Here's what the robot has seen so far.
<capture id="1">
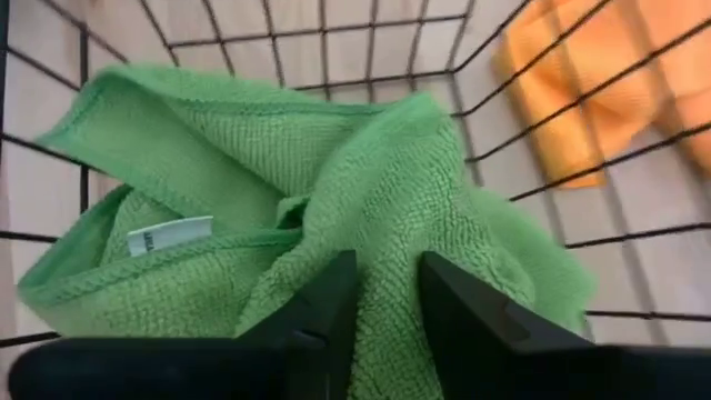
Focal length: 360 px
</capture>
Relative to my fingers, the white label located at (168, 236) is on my left.
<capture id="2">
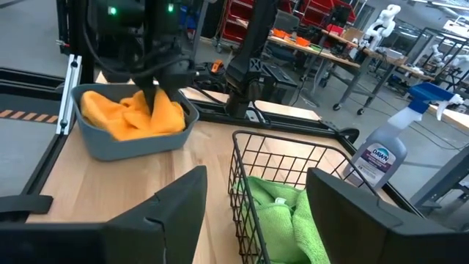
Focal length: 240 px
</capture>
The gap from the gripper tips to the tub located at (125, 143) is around 334 mm.
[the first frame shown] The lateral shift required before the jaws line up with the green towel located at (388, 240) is 3 mm left.
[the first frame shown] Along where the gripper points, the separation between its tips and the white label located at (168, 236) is 5 mm.
